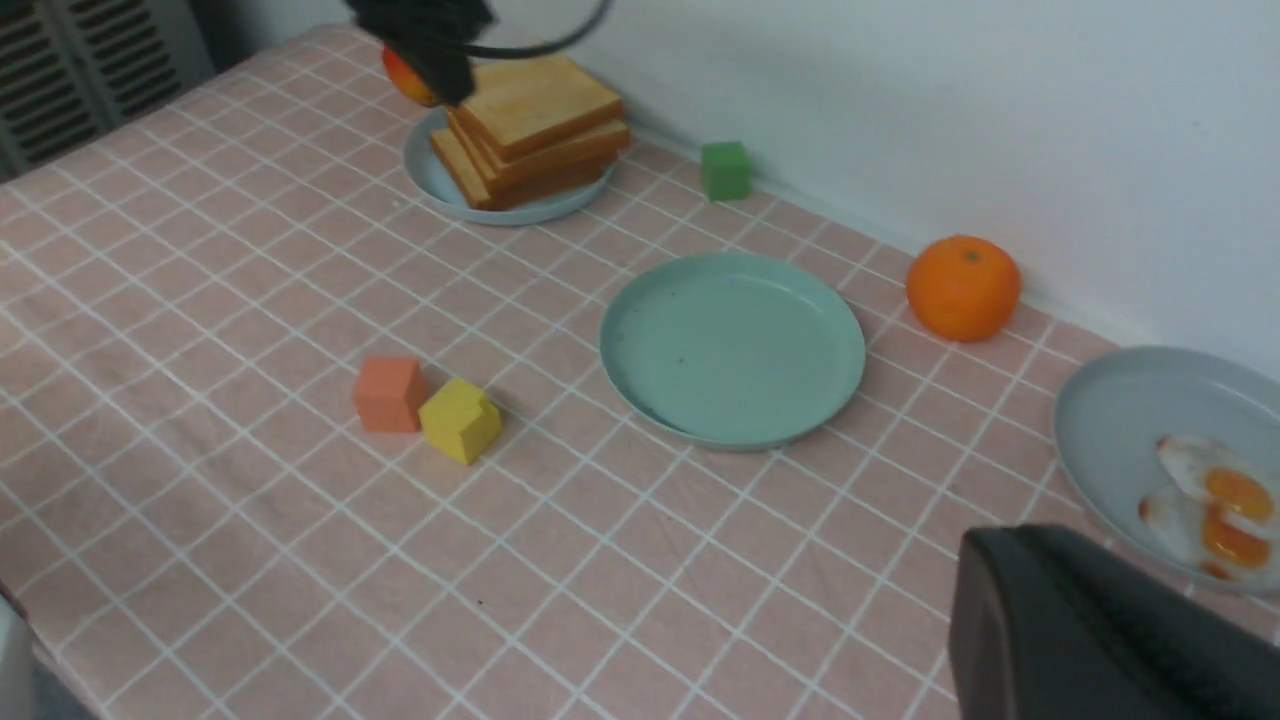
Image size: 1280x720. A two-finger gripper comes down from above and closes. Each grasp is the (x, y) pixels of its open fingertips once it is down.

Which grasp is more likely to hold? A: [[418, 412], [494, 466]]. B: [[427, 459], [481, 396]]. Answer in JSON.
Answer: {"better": "B", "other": "blocked"}

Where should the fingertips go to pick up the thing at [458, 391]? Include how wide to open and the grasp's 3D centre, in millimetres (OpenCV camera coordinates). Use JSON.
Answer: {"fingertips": [[435, 460], [504, 414]], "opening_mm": 55, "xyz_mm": [-124, 40, 594]}

